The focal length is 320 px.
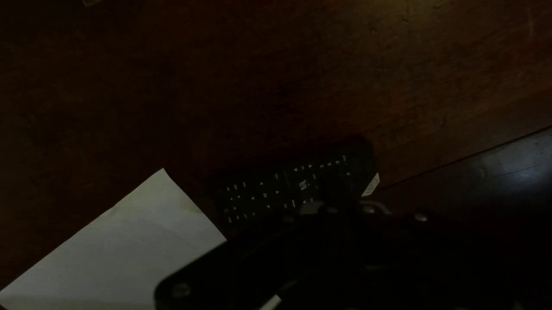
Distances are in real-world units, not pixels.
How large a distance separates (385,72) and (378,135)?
62mm

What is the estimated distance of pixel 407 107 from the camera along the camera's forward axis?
311 mm

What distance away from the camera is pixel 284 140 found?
0.318 metres

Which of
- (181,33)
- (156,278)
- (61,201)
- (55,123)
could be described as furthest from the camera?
(156,278)

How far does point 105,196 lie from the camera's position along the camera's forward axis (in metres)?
0.334

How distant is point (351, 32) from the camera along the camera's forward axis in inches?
11.43

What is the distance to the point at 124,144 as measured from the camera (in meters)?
0.319

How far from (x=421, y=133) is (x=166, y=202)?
27.3 centimetres

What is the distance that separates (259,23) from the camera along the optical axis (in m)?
0.287

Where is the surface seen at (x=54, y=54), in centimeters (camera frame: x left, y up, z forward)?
(20.7, 9.5, 29.4)

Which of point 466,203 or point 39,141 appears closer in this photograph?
point 39,141

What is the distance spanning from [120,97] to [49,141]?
0.087 meters

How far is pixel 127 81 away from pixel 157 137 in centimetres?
6.0

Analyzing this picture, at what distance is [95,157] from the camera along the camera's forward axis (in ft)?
1.058

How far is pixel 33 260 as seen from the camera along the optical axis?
14.02 inches

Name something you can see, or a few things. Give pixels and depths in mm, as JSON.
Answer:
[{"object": "remote control", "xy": [258, 193], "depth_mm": 301}]

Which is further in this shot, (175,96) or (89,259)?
(89,259)

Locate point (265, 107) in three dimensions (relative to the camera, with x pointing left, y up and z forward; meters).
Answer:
(0.012, 0.048, 0.309)
